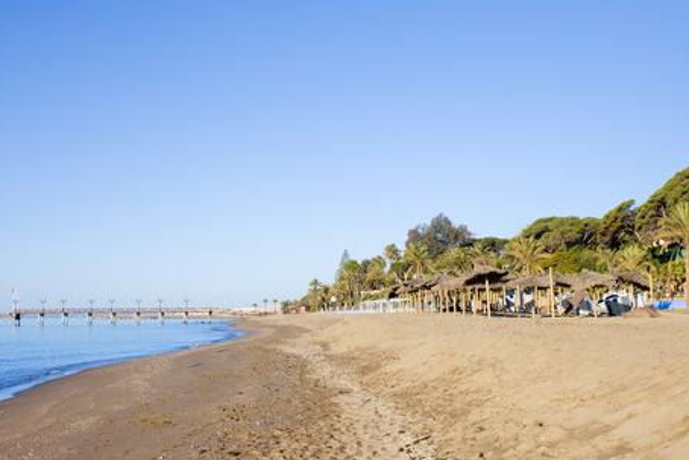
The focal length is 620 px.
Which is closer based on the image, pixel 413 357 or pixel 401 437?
pixel 401 437

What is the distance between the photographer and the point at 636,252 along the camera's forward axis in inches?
2326

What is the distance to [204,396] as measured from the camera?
55.8 feet

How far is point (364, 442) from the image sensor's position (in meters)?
9.75

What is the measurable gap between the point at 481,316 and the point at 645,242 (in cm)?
4859

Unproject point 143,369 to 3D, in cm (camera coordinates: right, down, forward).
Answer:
(-856, 594, 2718)

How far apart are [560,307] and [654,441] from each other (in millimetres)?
35761

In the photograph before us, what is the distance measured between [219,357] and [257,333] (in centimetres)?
3368

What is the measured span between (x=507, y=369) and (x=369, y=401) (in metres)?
3.32

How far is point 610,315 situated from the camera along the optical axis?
36.6 metres

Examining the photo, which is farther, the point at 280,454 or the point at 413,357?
the point at 413,357

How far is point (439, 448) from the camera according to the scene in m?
8.84

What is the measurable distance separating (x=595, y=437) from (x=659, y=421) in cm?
74

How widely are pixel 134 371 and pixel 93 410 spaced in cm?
1077

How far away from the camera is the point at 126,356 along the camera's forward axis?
134 ft

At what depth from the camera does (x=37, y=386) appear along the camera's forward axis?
2402cm

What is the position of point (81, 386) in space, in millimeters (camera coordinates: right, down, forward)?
(-9247, 5481, 22497)

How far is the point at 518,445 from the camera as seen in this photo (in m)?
7.91

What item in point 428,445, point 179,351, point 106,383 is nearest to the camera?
point 428,445

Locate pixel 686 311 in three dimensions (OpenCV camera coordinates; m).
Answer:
(21.93, 5.24, 39.51)

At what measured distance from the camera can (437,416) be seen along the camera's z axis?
1075 cm

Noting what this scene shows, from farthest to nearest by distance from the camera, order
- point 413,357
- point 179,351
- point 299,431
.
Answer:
point 179,351, point 413,357, point 299,431
